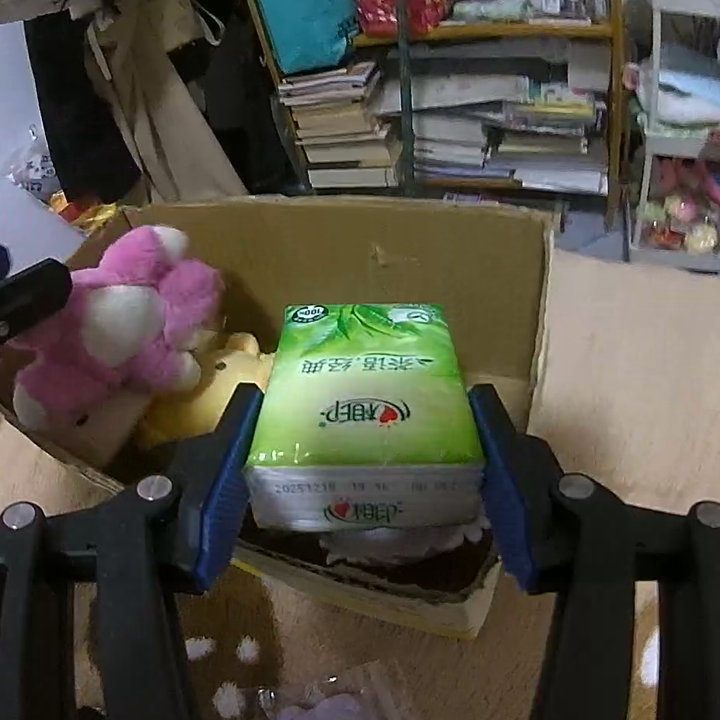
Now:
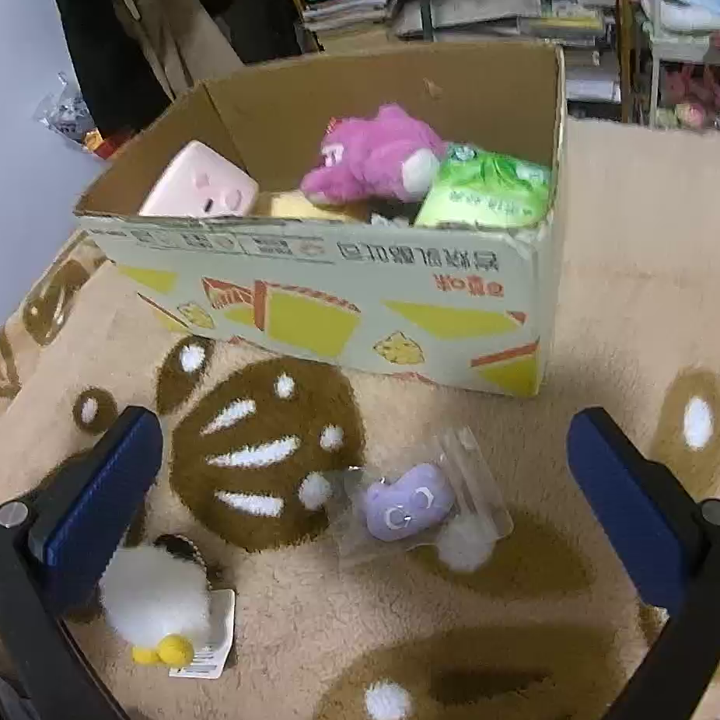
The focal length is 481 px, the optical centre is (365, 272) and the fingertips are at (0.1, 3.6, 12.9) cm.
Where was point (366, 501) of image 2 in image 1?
out of view
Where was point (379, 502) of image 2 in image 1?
out of view
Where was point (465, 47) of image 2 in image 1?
[427, 200]
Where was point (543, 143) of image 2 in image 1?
[521, 345]
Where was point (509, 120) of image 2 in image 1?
[478, 301]
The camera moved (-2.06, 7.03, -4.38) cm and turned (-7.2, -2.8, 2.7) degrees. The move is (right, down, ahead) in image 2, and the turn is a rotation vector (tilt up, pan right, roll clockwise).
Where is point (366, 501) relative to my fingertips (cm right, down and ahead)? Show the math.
In image 1: out of view, so can't triangulate
Depth by eye ≈ 20.3 cm
Right of the camera ≈ 0.1 cm
Down from the camera ≈ 10.5 cm
From the fingertips = (right, down, depth) − fingertips = (0.1, 10.5, 20.3) − (0.1, 3.6, 12.9) = (0.0, 6.9, 7.4) cm
Would the fingertips close on that exact spot? no
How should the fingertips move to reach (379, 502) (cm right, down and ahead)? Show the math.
In image 1: out of view, so can't triangulate
Depth by eye ≈ 19.7 cm
Right of the camera ≈ 0.7 cm
Down from the camera ≈ 10.2 cm
From the fingertips = (right, down, depth) − fingertips = (0.7, 10.2, 19.7) − (0.1, 3.6, 12.9) = (0.6, 6.6, 6.8) cm
Would the fingertips close on that exact spot? no
